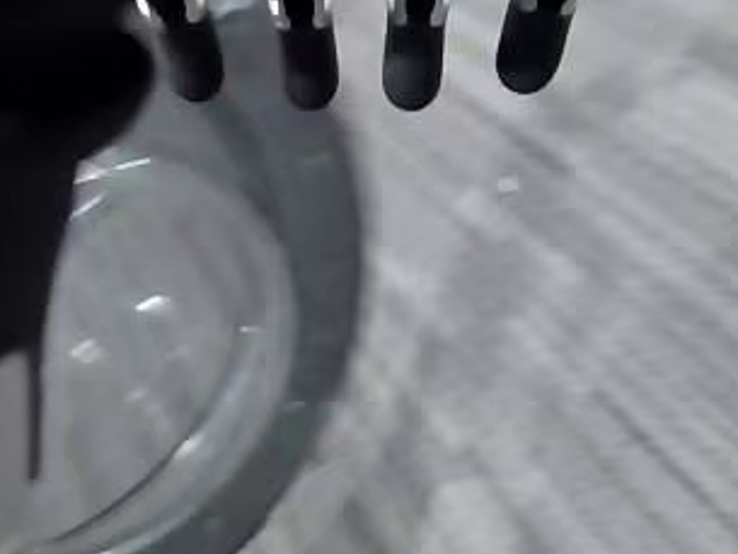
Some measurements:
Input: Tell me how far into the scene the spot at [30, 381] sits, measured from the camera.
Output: 9.8 centimeters
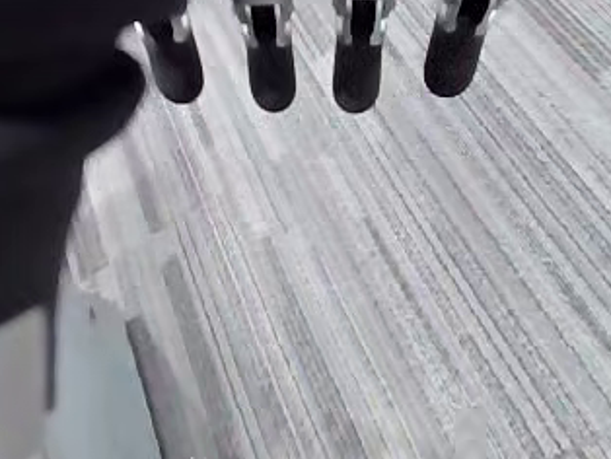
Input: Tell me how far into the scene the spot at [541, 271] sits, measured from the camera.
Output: 51.5 centimeters
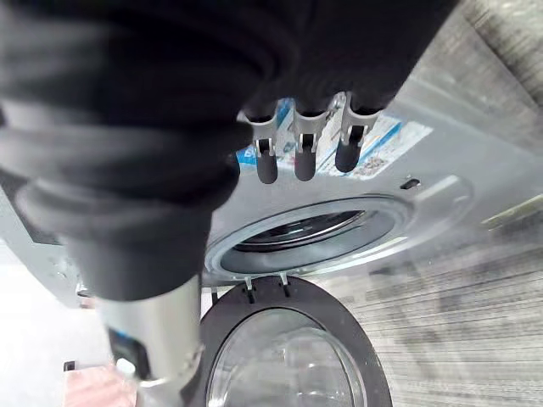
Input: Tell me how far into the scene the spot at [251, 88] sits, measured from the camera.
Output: 6.1 centimeters
